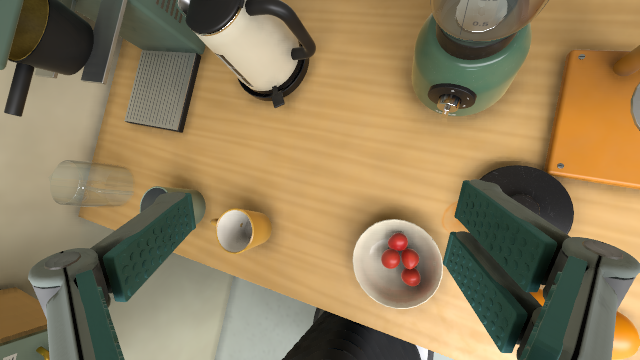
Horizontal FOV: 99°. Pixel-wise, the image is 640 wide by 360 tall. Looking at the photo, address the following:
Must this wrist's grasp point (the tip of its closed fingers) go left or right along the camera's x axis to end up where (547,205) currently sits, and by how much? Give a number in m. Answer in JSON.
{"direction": "right", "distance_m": 0.357}

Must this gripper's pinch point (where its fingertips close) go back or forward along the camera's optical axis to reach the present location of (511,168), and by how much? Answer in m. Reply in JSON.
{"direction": "forward", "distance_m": 0.325}

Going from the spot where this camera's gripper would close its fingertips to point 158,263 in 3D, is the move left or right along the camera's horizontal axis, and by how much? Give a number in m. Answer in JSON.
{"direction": "left", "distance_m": 0.062}

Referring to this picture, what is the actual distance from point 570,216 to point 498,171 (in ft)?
0.386

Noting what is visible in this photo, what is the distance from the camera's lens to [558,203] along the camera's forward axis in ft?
1.408

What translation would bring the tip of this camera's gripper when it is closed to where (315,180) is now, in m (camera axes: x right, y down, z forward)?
(-0.011, -0.016, 0.459)

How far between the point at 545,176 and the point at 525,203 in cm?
5.7

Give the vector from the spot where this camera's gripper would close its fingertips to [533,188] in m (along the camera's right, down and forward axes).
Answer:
(0.341, -0.004, 0.312)

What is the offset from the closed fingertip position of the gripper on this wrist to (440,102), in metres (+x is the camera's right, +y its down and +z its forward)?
(0.189, -0.139, 0.304)

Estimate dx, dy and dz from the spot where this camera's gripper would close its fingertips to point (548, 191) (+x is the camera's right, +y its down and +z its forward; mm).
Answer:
(360, 1, 305)

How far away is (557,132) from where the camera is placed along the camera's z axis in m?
0.444

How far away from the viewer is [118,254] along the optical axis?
0.084 metres

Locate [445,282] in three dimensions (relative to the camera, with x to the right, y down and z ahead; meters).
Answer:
(0.223, 0.182, 0.490)

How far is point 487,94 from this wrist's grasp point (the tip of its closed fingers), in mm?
416

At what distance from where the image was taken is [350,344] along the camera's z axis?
2.214 feet

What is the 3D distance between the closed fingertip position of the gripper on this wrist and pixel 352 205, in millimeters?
434

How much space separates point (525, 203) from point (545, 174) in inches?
2.34

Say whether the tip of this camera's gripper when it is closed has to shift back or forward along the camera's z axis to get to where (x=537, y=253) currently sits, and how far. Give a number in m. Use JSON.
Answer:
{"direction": "back", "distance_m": 0.051}

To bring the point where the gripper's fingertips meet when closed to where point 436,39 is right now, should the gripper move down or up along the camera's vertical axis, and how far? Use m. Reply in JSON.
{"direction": "up", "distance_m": 0.217}

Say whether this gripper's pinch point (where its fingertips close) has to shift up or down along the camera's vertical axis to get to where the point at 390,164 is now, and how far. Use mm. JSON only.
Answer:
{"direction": "up", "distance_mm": 48}
